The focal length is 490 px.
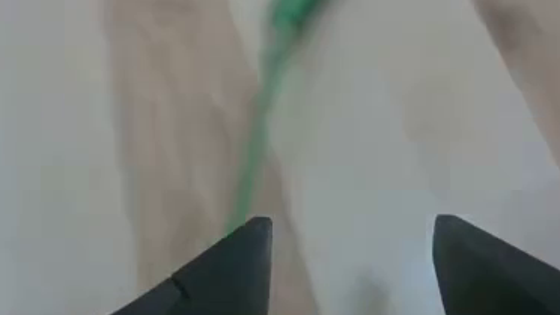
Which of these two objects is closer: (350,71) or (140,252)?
(140,252)

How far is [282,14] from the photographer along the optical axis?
0.17m

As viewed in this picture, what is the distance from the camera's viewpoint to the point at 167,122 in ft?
0.52

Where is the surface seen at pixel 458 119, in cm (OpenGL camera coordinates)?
(5.9, 1.2, -15.8)

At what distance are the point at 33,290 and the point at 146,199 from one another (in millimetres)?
38

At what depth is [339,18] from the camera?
0.17m

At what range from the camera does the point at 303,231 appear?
144 millimetres

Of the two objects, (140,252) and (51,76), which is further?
(51,76)

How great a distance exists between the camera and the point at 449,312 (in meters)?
0.10

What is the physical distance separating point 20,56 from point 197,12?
61mm

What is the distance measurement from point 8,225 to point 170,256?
0.05 meters

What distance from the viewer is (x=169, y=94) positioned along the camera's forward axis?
0.532 feet

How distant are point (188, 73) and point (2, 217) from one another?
71mm

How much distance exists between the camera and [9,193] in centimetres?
14.9

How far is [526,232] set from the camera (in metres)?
0.14

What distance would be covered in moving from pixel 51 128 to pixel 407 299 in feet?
0.39

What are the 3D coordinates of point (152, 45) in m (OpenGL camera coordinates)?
(-0.043, 0.038, -0.170)

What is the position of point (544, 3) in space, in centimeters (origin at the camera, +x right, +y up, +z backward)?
(10.0, 5.8, -17.7)

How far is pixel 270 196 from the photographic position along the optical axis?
14.8cm

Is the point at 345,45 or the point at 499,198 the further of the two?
the point at 345,45
